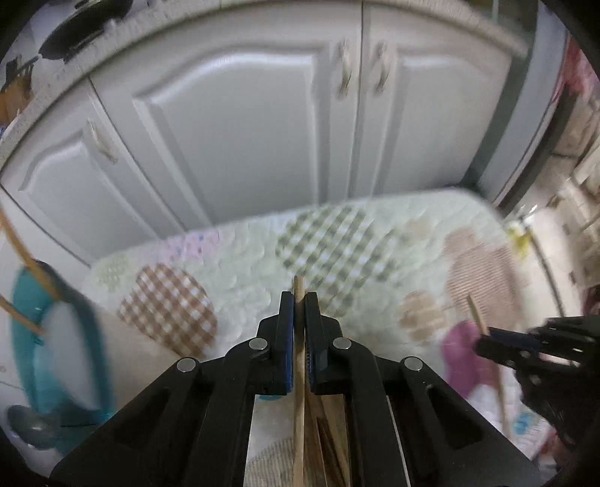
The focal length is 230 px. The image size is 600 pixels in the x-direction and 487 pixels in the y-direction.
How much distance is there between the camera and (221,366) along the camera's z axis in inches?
2.56

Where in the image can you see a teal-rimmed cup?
(56, 356)

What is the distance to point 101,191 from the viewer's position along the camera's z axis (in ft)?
1.211

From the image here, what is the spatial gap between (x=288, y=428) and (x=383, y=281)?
14.9 cm

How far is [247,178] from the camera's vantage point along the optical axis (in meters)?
0.473

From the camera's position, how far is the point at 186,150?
0.371m

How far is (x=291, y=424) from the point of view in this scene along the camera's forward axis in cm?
13.9

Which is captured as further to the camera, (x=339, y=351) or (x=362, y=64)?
(x=362, y=64)

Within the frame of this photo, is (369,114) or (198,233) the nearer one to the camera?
(198,233)

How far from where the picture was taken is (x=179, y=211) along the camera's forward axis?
50.3cm

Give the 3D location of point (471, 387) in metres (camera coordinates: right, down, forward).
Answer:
(0.155, 0.127, 0.130)

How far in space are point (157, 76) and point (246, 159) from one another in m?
0.243

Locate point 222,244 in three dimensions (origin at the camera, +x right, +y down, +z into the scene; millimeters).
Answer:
(-75, -1, 226)

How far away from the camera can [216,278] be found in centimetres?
20.8

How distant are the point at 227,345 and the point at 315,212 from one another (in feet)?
0.501

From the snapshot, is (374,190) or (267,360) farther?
(374,190)

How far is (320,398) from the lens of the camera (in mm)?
148

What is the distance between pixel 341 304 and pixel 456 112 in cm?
54.7

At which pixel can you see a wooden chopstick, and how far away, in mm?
(299, 285), 136 mm
